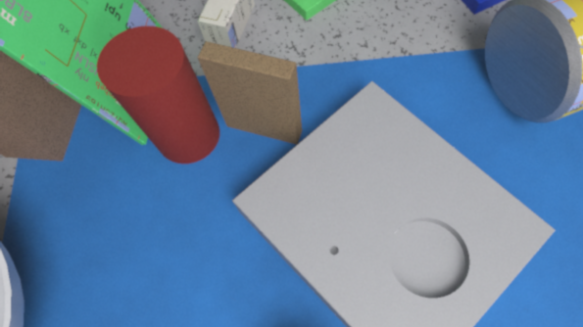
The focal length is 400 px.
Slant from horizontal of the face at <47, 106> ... 90°
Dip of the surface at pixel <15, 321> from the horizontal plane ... 72°
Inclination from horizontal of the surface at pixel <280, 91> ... 90°
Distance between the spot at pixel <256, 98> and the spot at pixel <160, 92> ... 5.9 cm
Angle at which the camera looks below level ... 65°
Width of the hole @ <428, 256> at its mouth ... 4.8 cm
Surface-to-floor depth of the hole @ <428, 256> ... 0.8 cm
